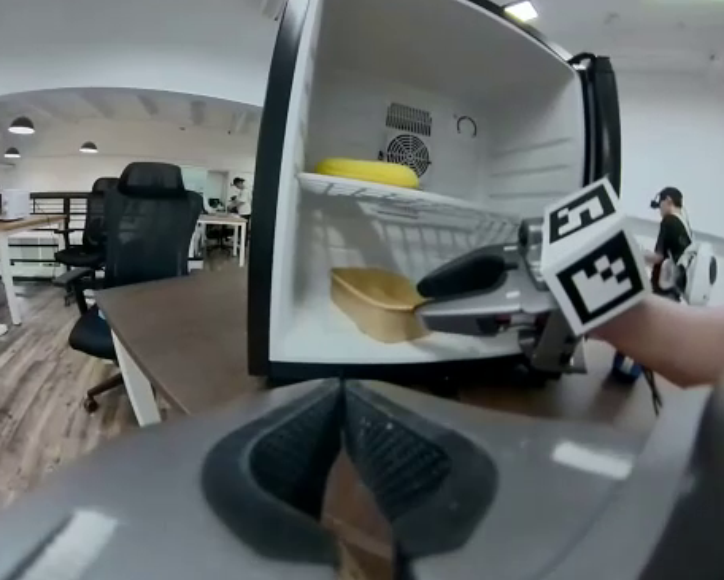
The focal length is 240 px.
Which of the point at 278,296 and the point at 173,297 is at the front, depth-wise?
the point at 278,296
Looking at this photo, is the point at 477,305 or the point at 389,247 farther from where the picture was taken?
the point at 389,247
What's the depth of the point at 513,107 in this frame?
around 32.3 centimeters
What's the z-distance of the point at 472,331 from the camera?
around 21.0 centimeters
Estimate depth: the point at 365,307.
around 26.8 centimeters
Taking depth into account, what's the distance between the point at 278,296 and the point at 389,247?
around 27.5 centimeters
